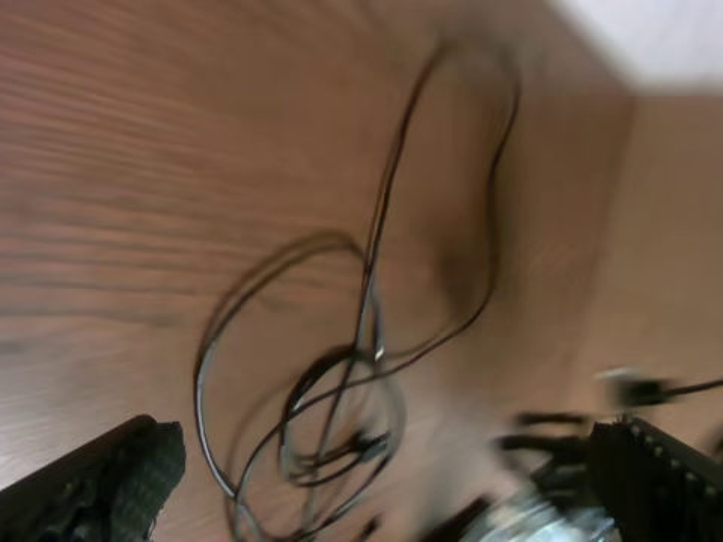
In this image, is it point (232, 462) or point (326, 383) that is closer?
point (232, 462)

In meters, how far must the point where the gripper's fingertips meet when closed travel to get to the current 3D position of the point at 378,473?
0.476

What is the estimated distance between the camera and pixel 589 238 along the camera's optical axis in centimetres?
89.7

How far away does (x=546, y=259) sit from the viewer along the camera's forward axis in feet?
2.484

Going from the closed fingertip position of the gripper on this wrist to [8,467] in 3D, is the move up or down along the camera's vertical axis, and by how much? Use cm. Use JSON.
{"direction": "down", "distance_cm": 6.8}

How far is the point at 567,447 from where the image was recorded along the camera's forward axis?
0.383 metres

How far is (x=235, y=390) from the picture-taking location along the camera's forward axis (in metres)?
0.360

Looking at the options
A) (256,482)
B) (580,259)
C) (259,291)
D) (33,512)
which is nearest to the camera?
(33,512)

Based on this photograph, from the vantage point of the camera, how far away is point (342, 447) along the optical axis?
475mm

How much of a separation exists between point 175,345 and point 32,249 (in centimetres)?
10.1

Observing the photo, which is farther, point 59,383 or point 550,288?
point 550,288

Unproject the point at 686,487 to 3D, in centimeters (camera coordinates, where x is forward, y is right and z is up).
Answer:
(6.9, 4.8, -3.2)

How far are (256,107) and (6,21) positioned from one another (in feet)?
0.432

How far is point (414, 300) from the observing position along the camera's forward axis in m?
0.508

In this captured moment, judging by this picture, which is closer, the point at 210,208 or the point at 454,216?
the point at 210,208

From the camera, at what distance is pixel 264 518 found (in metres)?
0.414

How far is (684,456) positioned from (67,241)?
0.904 feet

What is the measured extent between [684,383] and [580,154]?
1.636ft

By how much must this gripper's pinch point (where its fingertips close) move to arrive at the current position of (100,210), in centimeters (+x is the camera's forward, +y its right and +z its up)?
(17.0, -14.2, 6.6)

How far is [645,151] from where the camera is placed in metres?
0.908

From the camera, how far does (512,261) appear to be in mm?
666

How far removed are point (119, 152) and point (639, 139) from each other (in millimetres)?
951

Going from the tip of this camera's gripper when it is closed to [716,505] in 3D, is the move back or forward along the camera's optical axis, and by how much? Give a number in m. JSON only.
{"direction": "back", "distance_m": 0.032}

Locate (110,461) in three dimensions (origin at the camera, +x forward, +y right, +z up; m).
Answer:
(0.079, -0.040, -0.030)

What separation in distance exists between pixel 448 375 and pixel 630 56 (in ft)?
2.024

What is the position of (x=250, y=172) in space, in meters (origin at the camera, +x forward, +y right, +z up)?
(0.328, -0.072, 0.065)

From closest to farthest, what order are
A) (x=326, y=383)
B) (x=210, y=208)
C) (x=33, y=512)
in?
(x=33, y=512)
(x=210, y=208)
(x=326, y=383)
